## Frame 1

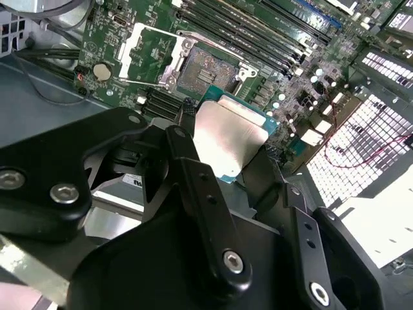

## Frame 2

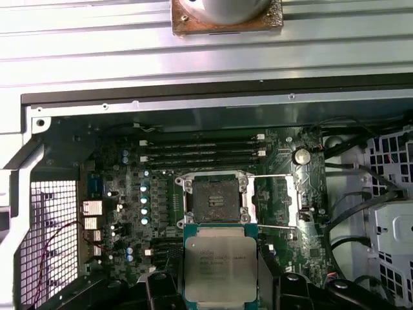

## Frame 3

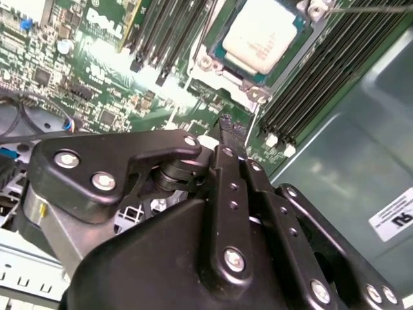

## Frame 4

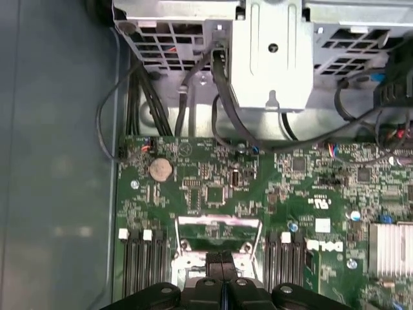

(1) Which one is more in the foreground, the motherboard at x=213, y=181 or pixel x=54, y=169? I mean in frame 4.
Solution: pixel x=54, y=169
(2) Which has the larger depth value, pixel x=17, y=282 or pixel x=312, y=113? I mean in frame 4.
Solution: pixel x=312, y=113
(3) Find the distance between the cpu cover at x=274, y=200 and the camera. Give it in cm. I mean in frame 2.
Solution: 32.8
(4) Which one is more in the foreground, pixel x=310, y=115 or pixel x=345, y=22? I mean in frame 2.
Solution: pixel x=310, y=115
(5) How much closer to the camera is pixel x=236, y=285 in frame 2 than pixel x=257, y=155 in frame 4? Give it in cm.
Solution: 8.0
